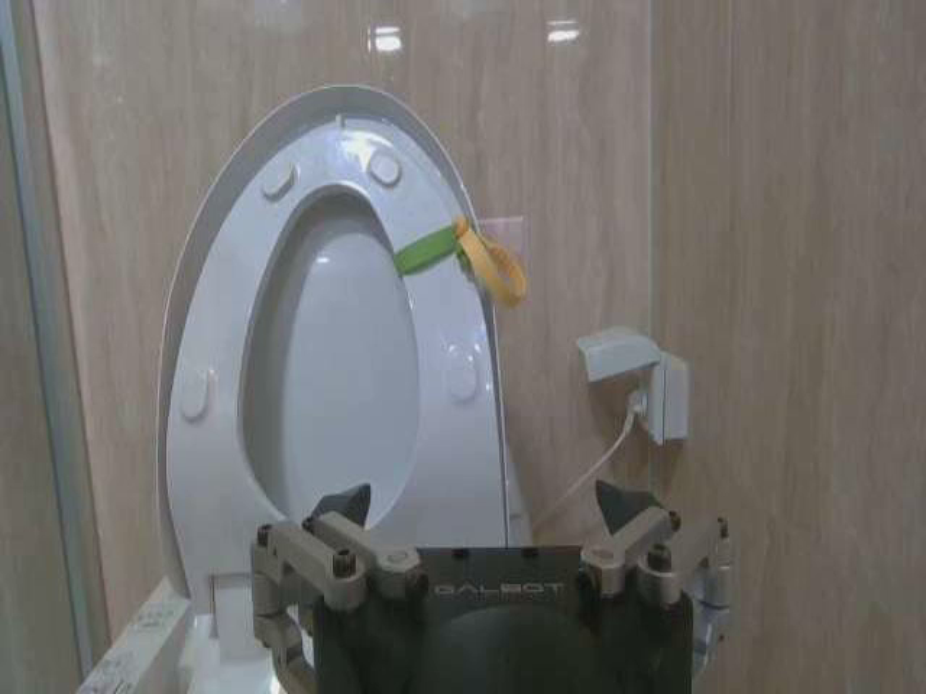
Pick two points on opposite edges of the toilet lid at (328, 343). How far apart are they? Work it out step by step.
True size ≈ 38.3 cm
Edges: (162, 358), (493, 329)
Apparent size = √((493 - 162)² + (358 - 329)²) = 332 px
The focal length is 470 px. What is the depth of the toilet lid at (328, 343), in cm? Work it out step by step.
Depth = focal length × true size / apparent size = 470 × 38.3 / 332 = 54.2 cm
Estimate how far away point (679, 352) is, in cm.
74.3
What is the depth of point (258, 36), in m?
0.835
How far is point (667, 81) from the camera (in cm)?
76.0
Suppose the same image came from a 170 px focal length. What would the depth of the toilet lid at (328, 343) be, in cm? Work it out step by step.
Depth = focal length × true size / apparent size = 170 × 38.3 / 332 = 19.6 cm
